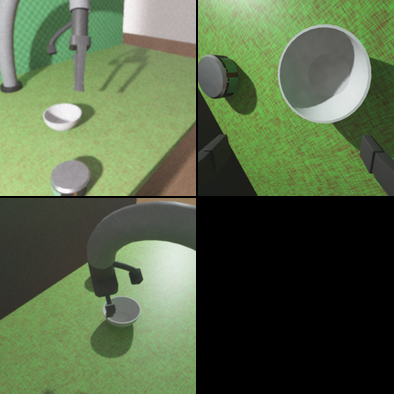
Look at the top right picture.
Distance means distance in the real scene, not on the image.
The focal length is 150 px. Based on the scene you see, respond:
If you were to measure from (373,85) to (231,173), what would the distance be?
560 mm

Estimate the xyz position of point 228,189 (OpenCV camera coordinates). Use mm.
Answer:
(-225, 307, 502)

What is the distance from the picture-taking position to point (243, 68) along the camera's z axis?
0.943ft

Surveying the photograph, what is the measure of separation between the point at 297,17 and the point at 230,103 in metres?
0.22

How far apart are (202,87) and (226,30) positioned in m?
0.12

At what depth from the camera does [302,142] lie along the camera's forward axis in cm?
25.2

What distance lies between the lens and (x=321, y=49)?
19.8 cm

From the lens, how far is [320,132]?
0.23 m

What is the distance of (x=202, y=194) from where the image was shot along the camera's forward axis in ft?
1.47

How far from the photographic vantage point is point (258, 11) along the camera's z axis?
0.25m

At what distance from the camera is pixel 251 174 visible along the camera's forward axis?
0.33 meters

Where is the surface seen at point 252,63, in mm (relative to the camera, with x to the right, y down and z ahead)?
(-81, -63, 275)

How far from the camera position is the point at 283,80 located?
20.0 cm

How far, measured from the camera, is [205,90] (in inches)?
11.75

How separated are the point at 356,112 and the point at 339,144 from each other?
0.195 feet

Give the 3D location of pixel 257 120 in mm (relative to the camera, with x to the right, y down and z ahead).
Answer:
(-77, 44, 294)
